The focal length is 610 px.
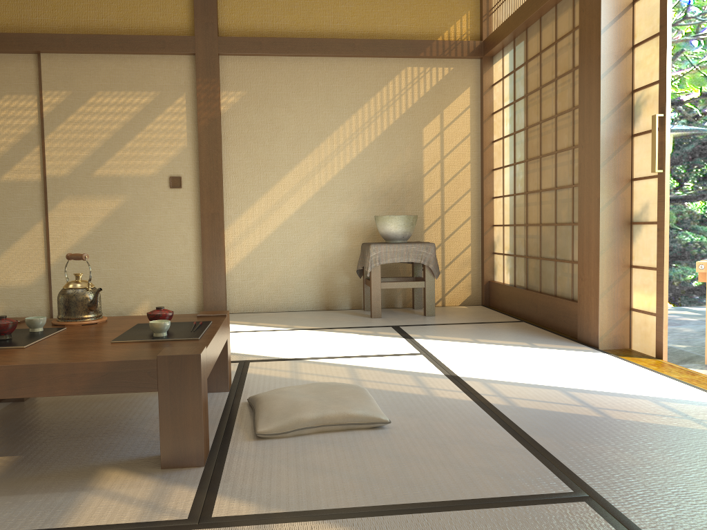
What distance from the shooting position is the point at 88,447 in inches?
81.2

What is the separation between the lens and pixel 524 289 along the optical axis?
15.6 feet

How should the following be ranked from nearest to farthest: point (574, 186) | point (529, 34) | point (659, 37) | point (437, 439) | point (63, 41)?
point (437, 439)
point (659, 37)
point (574, 186)
point (529, 34)
point (63, 41)

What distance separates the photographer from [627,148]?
350 centimetres

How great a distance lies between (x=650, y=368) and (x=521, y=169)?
2.20 m

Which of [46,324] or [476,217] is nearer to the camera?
[46,324]

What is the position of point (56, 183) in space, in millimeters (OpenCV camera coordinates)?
(-2504, -691, 5169)

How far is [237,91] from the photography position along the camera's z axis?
5291 millimetres

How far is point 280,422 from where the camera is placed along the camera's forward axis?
2.14 meters

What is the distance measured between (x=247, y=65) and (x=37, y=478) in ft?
13.8

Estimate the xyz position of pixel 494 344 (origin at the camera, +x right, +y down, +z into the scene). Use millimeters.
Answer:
(857, 482, 3734)

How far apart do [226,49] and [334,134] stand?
45.6 inches

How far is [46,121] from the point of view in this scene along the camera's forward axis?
513 cm

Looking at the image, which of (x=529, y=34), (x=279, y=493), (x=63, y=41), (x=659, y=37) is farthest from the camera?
(x=63, y=41)

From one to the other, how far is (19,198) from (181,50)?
1851 millimetres

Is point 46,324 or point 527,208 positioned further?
point 527,208

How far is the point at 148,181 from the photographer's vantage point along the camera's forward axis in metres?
5.25

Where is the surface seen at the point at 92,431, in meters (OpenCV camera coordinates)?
(-0.95, 0.61, 2.23)

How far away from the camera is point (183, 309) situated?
5351 millimetres

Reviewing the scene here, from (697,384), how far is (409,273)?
9.92 feet

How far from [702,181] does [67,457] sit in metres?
9.01

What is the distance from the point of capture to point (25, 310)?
5.22 meters

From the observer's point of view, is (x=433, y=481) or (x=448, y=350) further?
(x=448, y=350)
